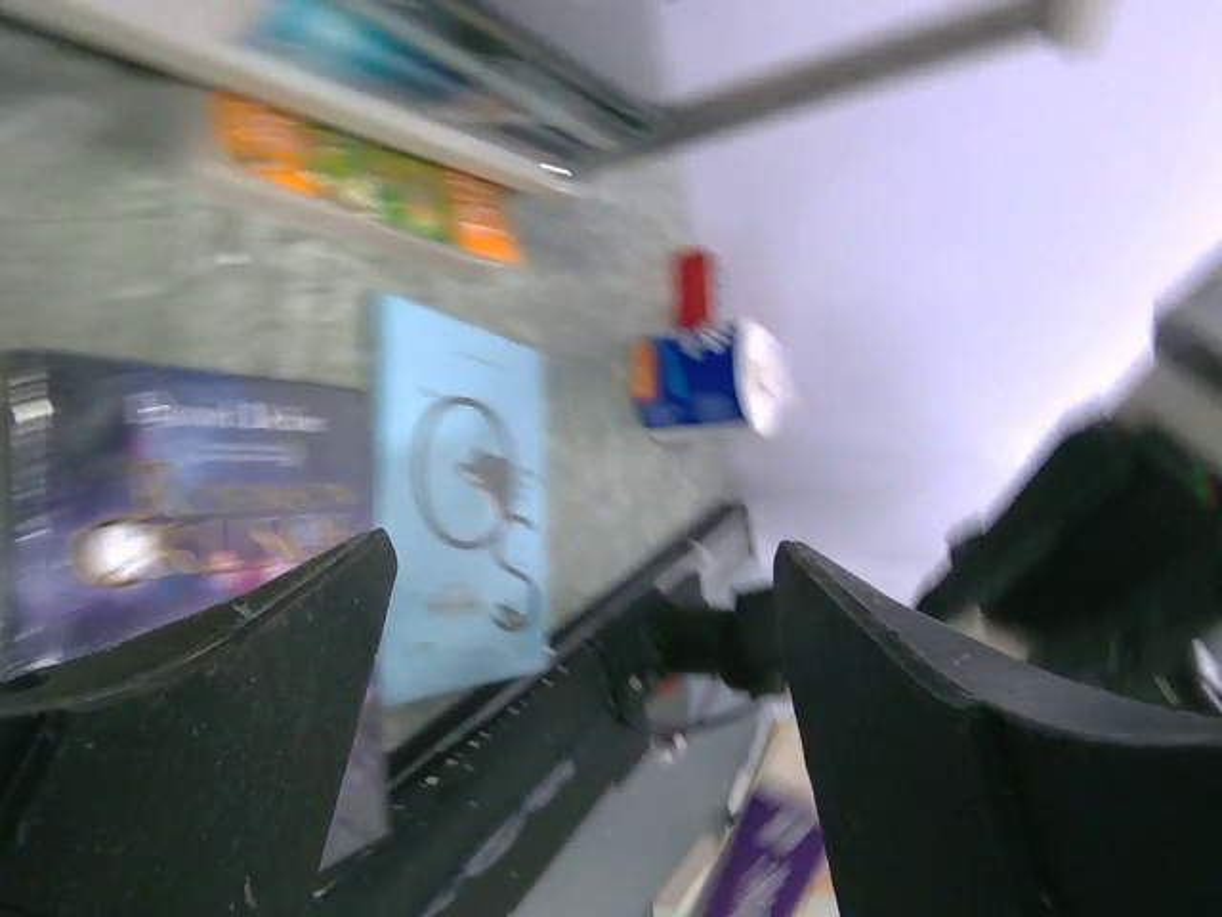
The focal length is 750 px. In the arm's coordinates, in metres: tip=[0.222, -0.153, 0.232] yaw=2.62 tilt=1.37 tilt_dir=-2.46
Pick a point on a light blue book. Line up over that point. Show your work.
Light blue book: at (461, 392)
Spot straight below the gripper: (58, 589)
Gap right in the picture ≈ 0.198 m
Gap up in the picture ≈ 0.137 m
Picture right, in the arm's axes = (cos(yaw), sin(yaw)) = (cos(2.62), sin(2.62)) = (-0.867, 0.498)
Picture up, in the arm's axes = (-sin(yaw), cos(yaw)) = (-0.498, -0.867)
Move = gap right × picture right + gap up × picture up = 0.198 × (-0.867, 0.498) + 0.137 × (-0.498, -0.867) = (-0.240, -0.020) m
Target = tip + move = (0.222, -0.153) + (-0.240, -0.020) = (-0.018, -0.173) m
Distance to move = √((-0.240)² + (-0.020)²) = 0.241 m
Lined up before moving (within 0.02 m)? 0.241 ≥ 0.02, so no
